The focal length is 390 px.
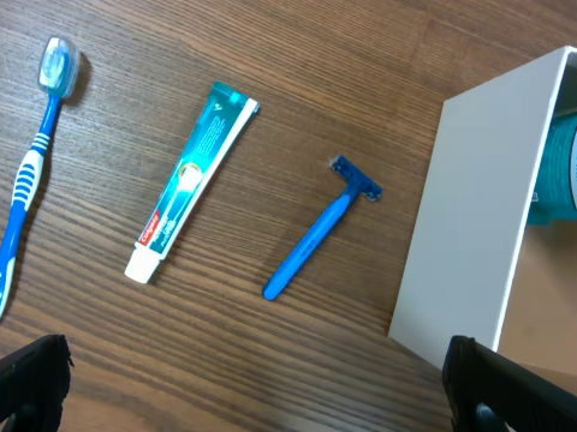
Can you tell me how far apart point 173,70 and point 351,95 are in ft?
0.418

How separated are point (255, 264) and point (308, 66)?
14.6 centimetres

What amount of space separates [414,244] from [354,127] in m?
0.096

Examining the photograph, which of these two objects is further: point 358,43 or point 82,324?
point 358,43

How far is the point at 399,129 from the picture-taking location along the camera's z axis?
297mm

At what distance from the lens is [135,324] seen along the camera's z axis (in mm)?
255

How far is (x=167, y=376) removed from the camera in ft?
0.854

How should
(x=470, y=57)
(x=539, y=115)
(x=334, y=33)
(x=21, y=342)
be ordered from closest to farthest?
(x=539, y=115) → (x=21, y=342) → (x=334, y=33) → (x=470, y=57)

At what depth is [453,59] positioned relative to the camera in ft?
1.006

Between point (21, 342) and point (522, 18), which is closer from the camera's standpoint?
point (21, 342)

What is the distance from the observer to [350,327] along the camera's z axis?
28.9 cm

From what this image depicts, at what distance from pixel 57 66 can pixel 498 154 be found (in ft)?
0.868

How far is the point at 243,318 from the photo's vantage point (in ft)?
0.890

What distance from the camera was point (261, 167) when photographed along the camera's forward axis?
10.78 inches

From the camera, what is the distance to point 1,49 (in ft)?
0.774

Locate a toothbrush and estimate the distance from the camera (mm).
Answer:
[24, 193], 229 mm

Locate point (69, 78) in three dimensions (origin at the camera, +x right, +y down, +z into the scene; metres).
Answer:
(-0.137, -0.086, 0.232)

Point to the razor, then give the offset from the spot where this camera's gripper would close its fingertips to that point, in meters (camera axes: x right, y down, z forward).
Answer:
(319, 234), offset (0.029, -0.021, 0.175)

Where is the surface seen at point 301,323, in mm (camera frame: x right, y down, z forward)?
(9, 77, 281)

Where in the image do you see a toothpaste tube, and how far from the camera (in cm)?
[192, 180], 24.8 cm
